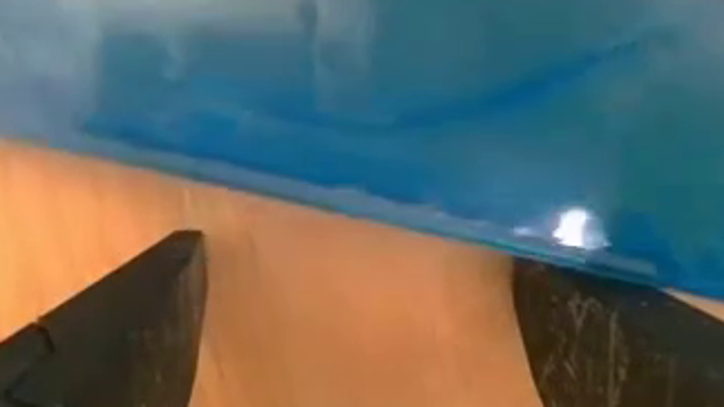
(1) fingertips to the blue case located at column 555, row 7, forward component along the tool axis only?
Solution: about 0.014 m
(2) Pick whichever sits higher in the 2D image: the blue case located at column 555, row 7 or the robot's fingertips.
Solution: the blue case located at column 555, row 7
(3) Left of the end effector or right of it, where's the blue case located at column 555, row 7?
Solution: right
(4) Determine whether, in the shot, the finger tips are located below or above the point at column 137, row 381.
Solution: above
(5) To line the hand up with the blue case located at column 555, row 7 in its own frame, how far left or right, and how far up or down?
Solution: right: 0.028 m / up: 0.039 m
